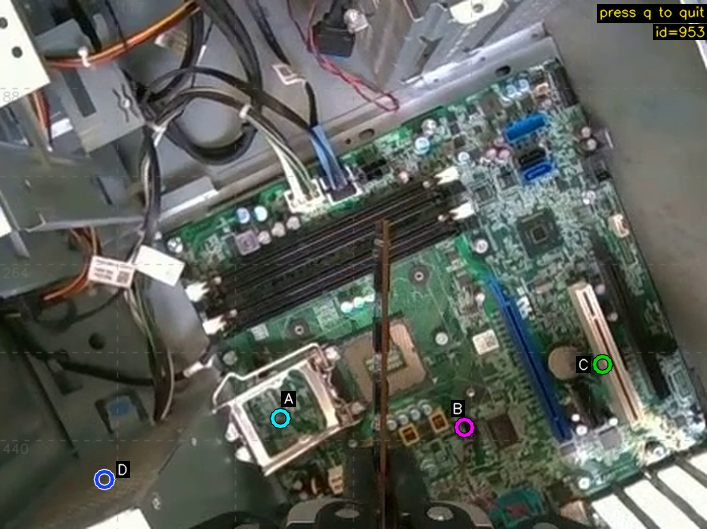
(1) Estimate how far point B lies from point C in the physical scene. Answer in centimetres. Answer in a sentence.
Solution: The actual distance between point C and point B is close to 8.7 cm.
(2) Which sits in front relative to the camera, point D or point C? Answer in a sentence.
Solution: Depth-wise, of point D and point C, the nearer is point D.
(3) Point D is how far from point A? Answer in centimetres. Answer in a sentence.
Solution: Measured point to point, point A and point D are 10.9 cm apart.
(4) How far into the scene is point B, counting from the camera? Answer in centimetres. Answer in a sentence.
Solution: The image puts point B at a depth of 36.4 cm.
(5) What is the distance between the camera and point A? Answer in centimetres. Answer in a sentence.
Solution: Along the camera's viewing axis, point A is 36.2 cm out.
